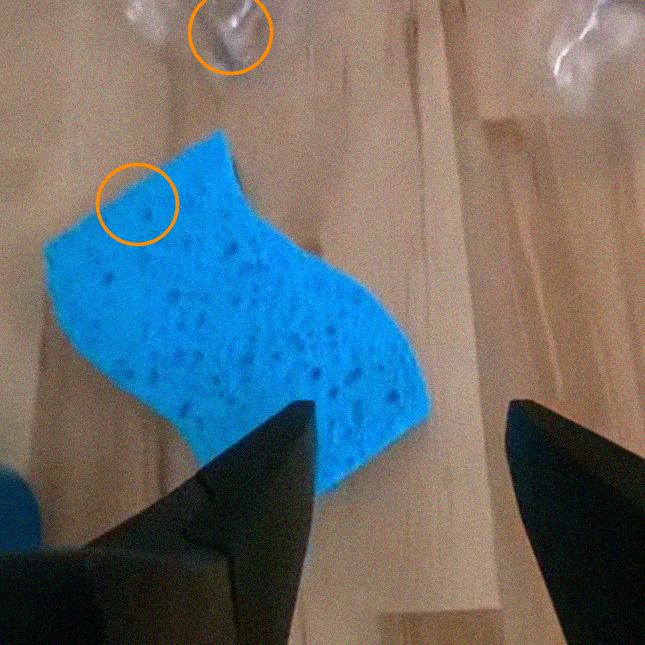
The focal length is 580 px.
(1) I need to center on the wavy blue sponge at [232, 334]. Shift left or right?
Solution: left
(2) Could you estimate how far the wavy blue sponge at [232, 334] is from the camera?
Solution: 16.2 cm
